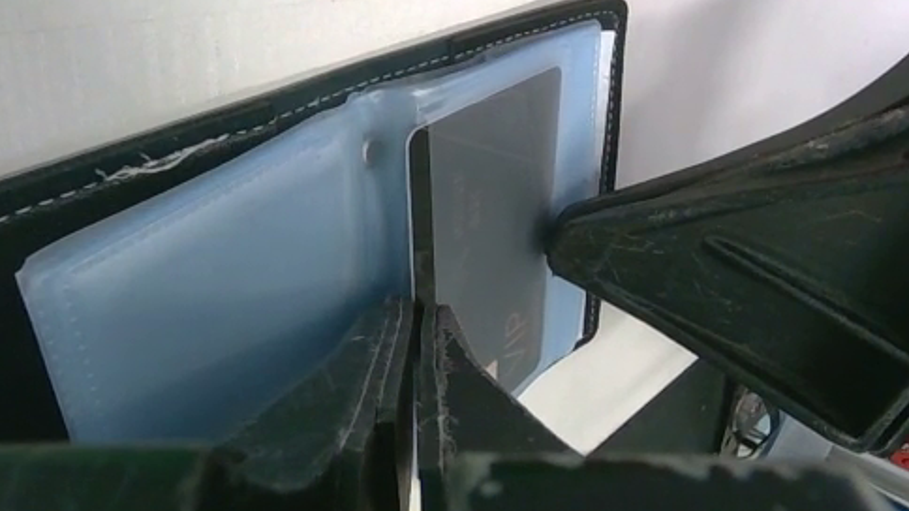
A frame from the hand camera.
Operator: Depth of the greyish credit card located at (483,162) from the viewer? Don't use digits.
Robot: six inches
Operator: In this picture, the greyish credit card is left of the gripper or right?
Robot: right
